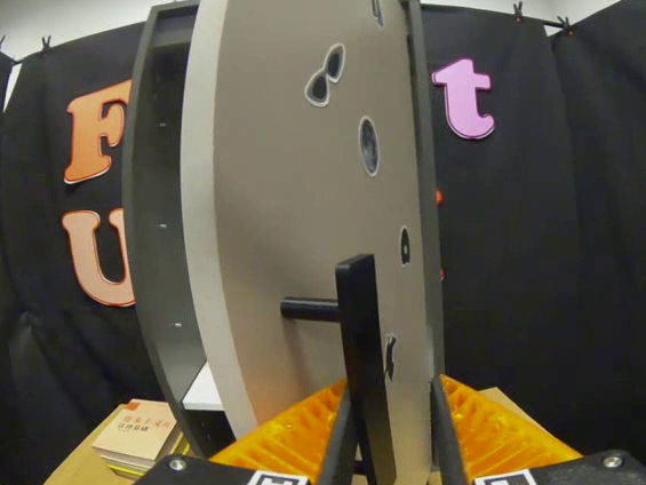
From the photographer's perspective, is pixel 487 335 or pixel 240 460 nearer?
pixel 240 460

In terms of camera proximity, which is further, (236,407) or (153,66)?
(153,66)

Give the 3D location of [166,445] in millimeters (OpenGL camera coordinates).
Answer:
(-337, -455, -595)

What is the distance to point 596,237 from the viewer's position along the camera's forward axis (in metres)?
0.923

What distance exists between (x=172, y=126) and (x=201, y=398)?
0.446 m

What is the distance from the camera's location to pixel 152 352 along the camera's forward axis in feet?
1.378

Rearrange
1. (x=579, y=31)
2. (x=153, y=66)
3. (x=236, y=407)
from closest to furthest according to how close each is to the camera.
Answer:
(x=236, y=407)
(x=153, y=66)
(x=579, y=31)

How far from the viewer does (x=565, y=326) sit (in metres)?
1.001

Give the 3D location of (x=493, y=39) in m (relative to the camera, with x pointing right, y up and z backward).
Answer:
(0.520, 0.765, -0.959)

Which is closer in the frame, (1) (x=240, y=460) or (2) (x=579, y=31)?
(1) (x=240, y=460)

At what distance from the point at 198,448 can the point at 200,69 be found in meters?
0.559

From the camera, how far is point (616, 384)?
810mm

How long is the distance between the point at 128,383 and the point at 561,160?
1.579 metres

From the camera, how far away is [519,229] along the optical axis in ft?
3.242

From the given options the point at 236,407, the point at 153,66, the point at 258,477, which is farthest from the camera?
the point at 153,66

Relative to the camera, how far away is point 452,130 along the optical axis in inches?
38.10

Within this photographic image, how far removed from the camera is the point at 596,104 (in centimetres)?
85.5

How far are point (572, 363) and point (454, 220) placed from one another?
724mm

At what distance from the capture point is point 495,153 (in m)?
0.976

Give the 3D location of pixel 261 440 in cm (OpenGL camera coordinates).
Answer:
(-2.2, -6.8, -9.8)

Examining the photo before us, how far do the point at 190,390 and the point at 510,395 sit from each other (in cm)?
99.4

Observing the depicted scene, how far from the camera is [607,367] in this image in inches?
33.85

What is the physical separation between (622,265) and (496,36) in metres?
0.944
